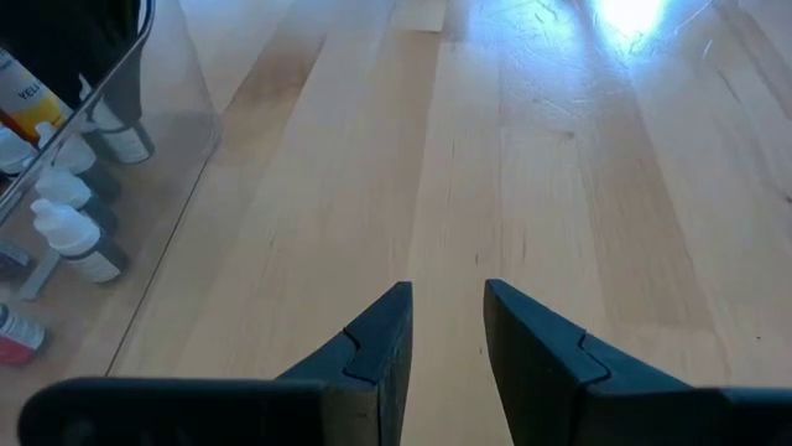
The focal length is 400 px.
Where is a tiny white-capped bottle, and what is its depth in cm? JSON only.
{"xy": [76, 159], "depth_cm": 19.6}
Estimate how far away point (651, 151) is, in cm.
24.4
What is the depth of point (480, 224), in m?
0.215
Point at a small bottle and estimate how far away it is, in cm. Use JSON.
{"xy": [76, 237], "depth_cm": 17.0}
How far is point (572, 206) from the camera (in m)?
0.220
